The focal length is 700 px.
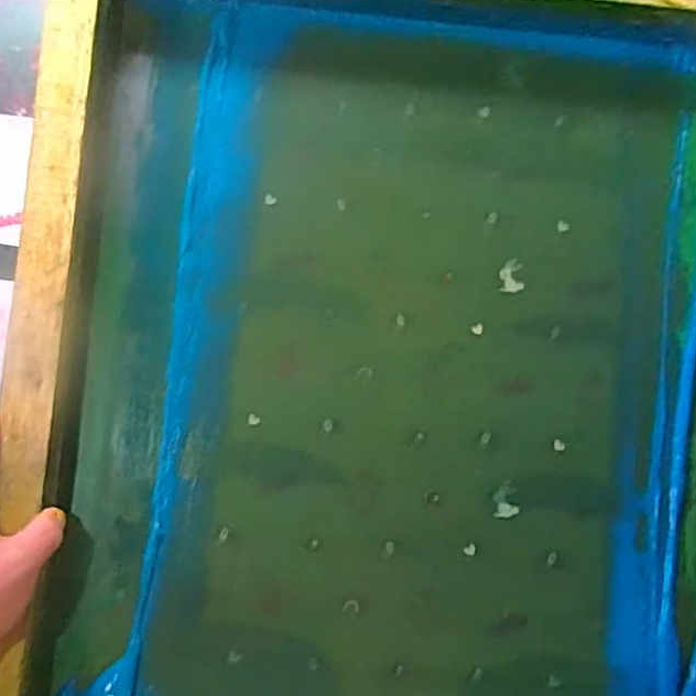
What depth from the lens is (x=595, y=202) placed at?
2.165ft

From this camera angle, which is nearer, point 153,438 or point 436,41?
point 153,438

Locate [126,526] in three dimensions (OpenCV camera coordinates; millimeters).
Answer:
(-177, 143, 515)

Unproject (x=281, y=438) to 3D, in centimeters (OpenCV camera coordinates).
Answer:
(-5.8, 7.6, 55.3)

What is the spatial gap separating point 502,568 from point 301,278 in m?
0.283

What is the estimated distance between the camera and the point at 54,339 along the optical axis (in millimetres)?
497

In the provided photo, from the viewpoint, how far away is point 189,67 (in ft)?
2.009

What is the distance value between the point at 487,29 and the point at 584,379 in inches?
12.19

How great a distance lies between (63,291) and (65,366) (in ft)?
0.188

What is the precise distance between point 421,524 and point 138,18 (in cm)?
48.1

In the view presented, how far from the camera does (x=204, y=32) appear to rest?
615 mm

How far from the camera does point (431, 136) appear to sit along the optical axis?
2.114ft

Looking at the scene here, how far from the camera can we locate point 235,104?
61.6cm

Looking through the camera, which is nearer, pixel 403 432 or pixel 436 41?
pixel 403 432

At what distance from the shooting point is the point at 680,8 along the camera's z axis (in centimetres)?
67.0

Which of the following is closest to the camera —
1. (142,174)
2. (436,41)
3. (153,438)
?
(153,438)

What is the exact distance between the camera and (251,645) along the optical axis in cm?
50.8

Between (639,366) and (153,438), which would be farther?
(639,366)

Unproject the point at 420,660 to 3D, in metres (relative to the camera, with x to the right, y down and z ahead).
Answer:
(0.051, 0.243, 0.529)

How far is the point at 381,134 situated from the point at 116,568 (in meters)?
0.426

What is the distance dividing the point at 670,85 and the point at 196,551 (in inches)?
22.42

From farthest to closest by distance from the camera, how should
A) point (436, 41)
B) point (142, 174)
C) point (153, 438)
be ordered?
point (436, 41) > point (142, 174) > point (153, 438)

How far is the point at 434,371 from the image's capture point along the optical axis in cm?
58.8
